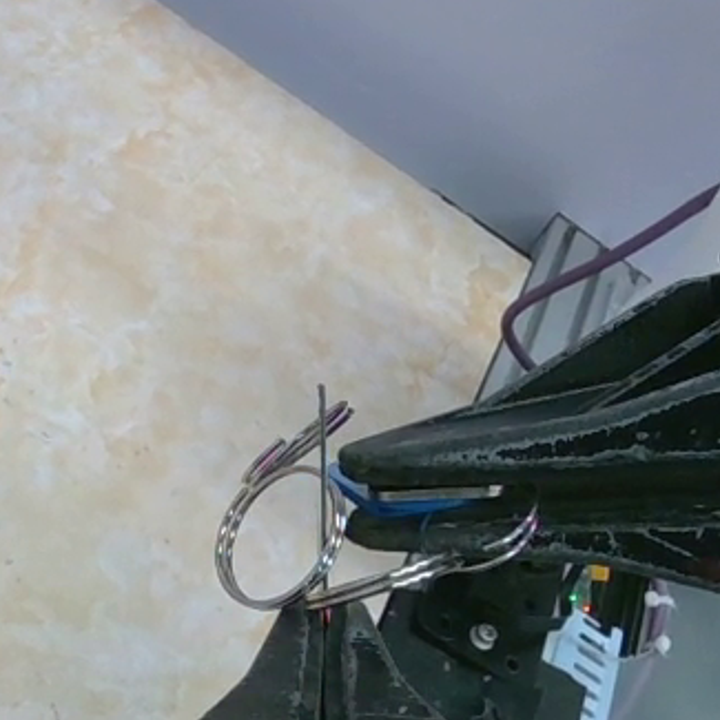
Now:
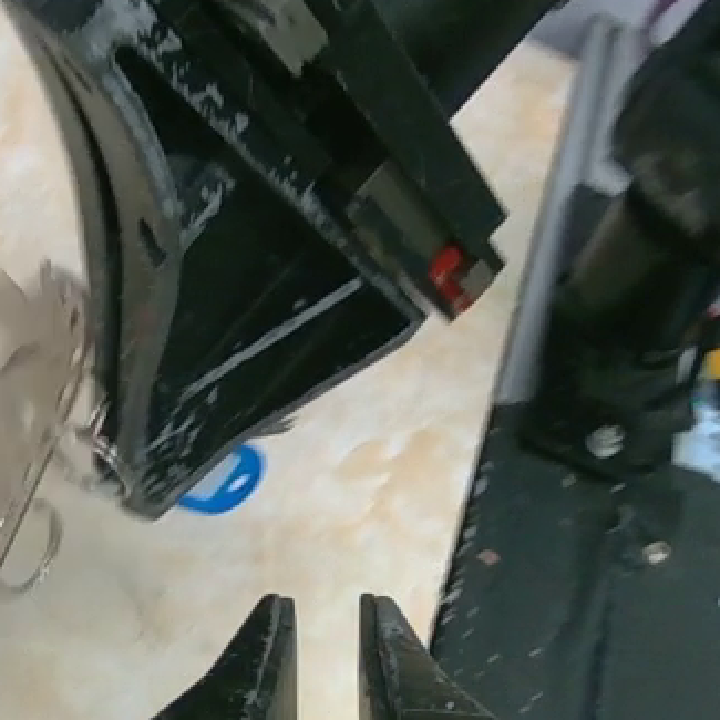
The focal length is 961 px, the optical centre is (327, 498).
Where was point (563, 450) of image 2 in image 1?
[447, 640]
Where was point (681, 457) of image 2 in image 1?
[548, 654]
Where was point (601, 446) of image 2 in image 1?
[481, 639]
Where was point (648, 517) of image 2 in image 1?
[505, 711]
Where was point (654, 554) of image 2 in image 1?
out of view
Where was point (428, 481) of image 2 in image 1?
hidden
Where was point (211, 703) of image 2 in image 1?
on the gripper
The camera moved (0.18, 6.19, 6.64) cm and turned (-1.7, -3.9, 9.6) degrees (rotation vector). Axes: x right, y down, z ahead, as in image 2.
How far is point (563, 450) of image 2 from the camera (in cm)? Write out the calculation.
Match in image 1: (447, 640)
Lens distortion: small
Corrected for the turn = (447, 640) rotated by (1.7, 3.9, -9.6) degrees = (533, 585)
Parallax in y = 585 - 450 = 135 px
Pixels from centre = 585 - 498 = 87 px
Depth = (focal length * move down - pixels from centre * move ahead) / parallax = (961 * 6.19 - 87 * 6.64) / 135 = (5948.59 - 577.68) / 135 = 5370.91 / 135 = 39.8 cm
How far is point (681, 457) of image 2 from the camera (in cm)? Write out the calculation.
Match in image 1: (548, 654)
Lens distortion: small
Corrected for the turn = (548, 654) rotated by (1.7, 3.9, -9.6) degrees = (638, 583)
Parallax in y = 583 - 457 = 126 px
Pixels from centre = 583 - 498 = 85 px
Depth = (focal length * move down - pixels from centre * move ahead) / parallax = (961 * 6.19 - 85 * 6.64) / 126 = (5948.59 - 564.4) / 126 = 5384.19 / 126 = 42.7 cm
